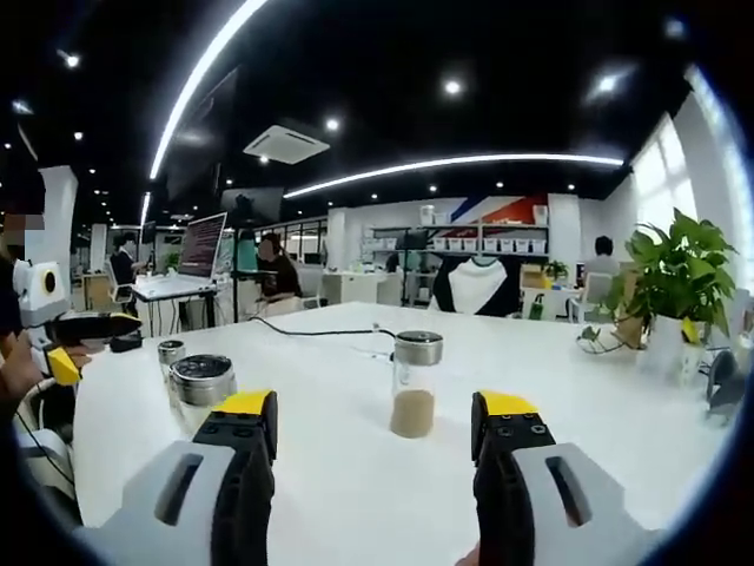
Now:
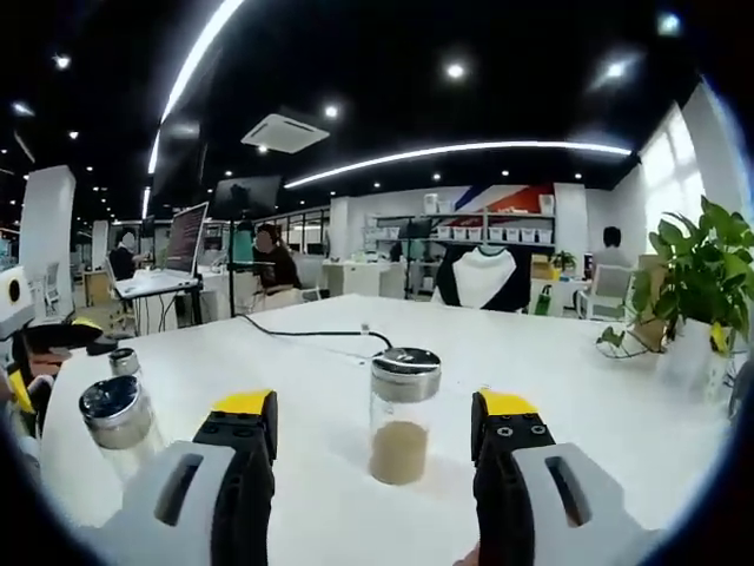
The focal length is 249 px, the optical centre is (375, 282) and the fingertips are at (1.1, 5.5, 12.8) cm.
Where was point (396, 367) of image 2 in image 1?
[416, 340]
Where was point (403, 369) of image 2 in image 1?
[421, 341]
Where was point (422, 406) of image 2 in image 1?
[431, 371]
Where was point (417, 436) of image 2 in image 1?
[426, 402]
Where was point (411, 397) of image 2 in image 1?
[423, 362]
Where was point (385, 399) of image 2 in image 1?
[403, 362]
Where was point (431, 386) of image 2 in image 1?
[437, 353]
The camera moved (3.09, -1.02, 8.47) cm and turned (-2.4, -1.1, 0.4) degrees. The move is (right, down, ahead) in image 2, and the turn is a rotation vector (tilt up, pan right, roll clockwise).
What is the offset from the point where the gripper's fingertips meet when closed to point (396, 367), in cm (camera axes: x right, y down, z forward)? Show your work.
Same point in image 1: (416, 340)
Lens distortion: small
Without the rotation = (416, 340) rotated by (2.4, 1.1, -0.4) degrees = (421, 329)
Shift in y = 329 - 367 = -38 px
Pixels from centre = 329 - 282 = 47 px
Depth = (focal length × move down - pixels from centre × move ahead) / shift = (249 × (-1.02) - 47 × 8.47) / (-38) = (-253.98 - 398.09) / (-38) = -652.07 / (-38) = 17.2 cm
Right of the camera ≈ 1.5 cm
Down from the camera ≈ 6.1 cm
Offset = (right, down, depth) - fingertips = (1.5, 6.1, 17.2) - (1.1, 5.5, 12.8) = (0.4, 0.6, 4.4) cm
Is that point where the fingertips would close? no
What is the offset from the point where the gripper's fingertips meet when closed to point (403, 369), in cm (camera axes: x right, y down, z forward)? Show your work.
Same point in image 1: (421, 341)
Lens distortion: small
Without the rotation = (421, 341) rotated by (2.4, 1.1, -0.4) degrees = (426, 330)
Shift in y = 330 - 369 = -39 px
Pixels from centre = 330 - 282 = 48 px
Depth = (focal length × move down - pixels from centre × move ahead) / shift = (249 × (-1.02) - 48 × 8.47) / (-39) = (-253.98 - 406.56) / (-39) = -660.54 / (-39) = 16.9 cm
Right of the camera ≈ 2.0 cm
Down from the camera ≈ 6.2 cm
Offset = (right, down, depth) - fingertips = (2.0, 6.2, 16.9) - (1.1, 5.5, 12.8) = (0.9, 0.7, 4.1) cm
Is that point where the fingertips would close? no
